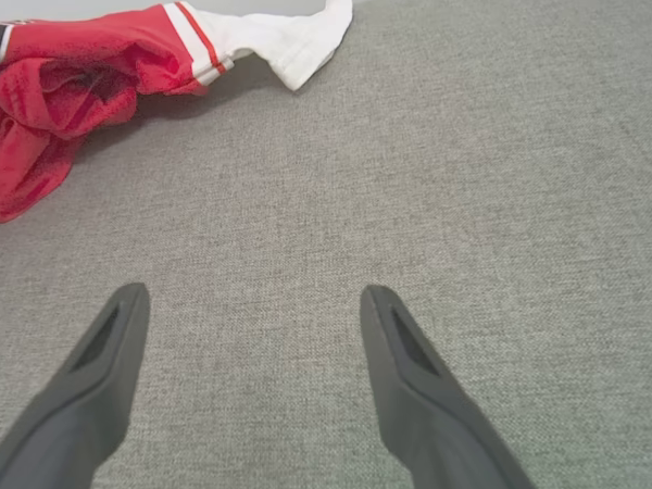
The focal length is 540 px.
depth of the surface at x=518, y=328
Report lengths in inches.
7
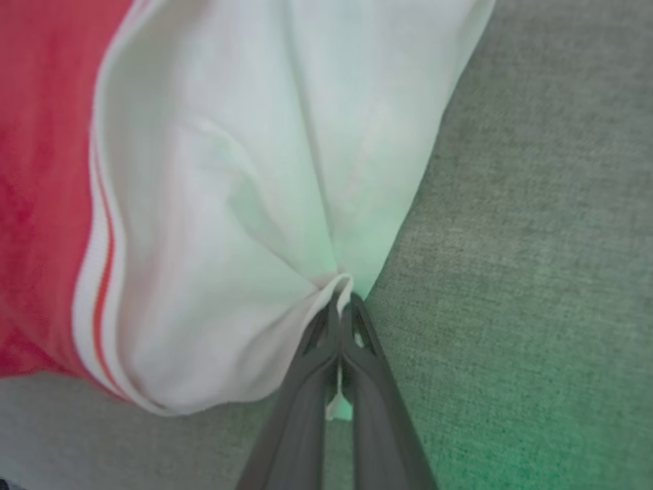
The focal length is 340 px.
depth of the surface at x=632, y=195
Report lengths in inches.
3
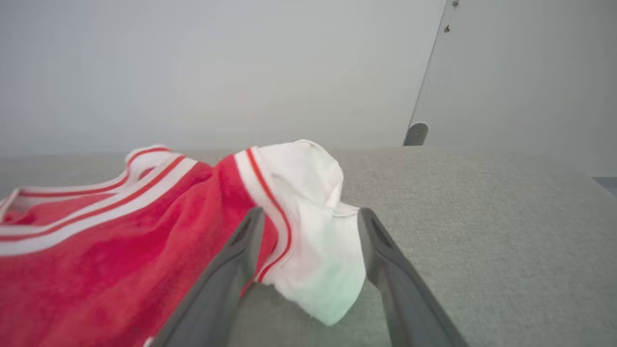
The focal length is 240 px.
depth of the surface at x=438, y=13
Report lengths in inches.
14
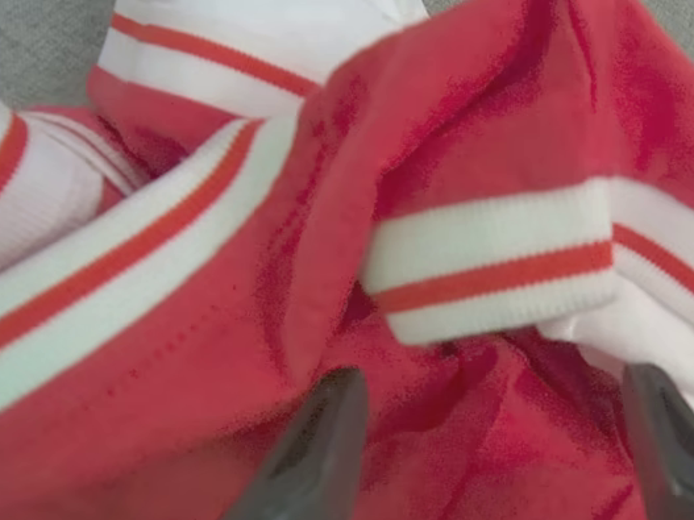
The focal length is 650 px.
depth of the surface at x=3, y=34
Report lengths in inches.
8
